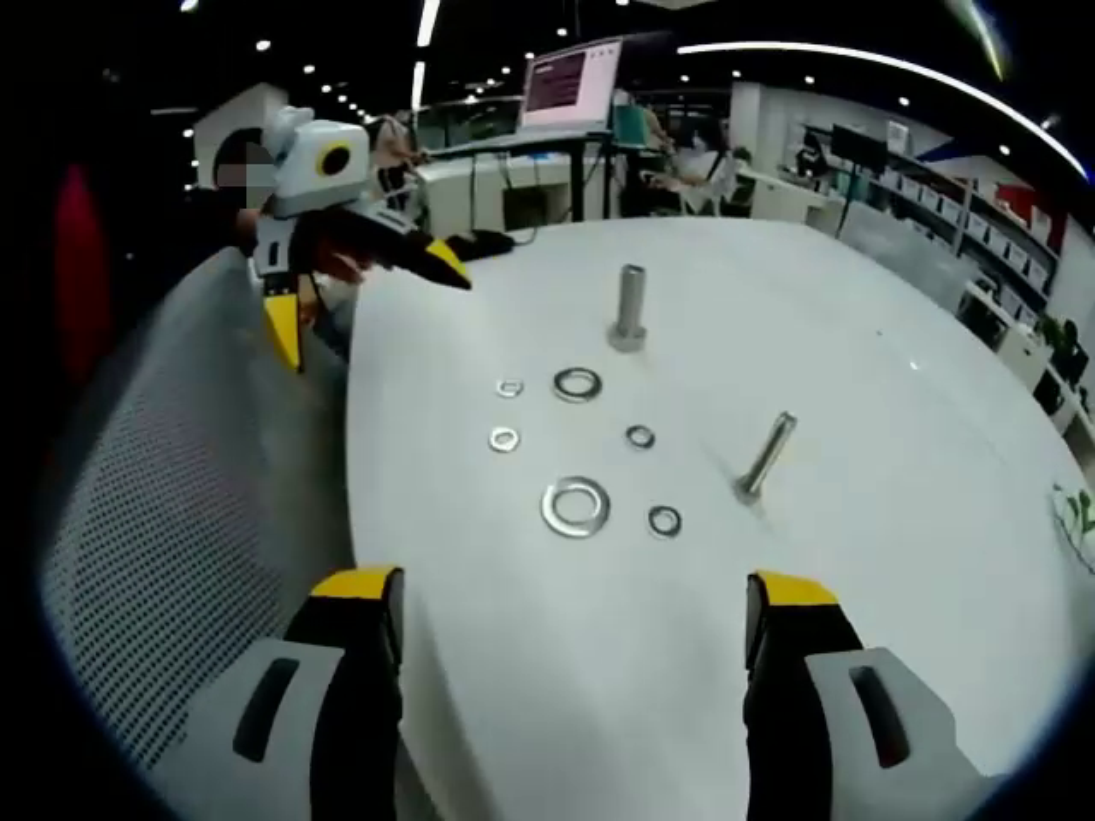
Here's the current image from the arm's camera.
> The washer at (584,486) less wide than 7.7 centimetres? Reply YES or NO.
YES
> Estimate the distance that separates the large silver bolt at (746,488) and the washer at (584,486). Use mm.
About 93 millimetres apart.
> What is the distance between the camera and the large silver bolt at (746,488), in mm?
Somewhere near 185 millimetres.
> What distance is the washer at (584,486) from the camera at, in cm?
It's roughly 19.5 centimetres from the lens.
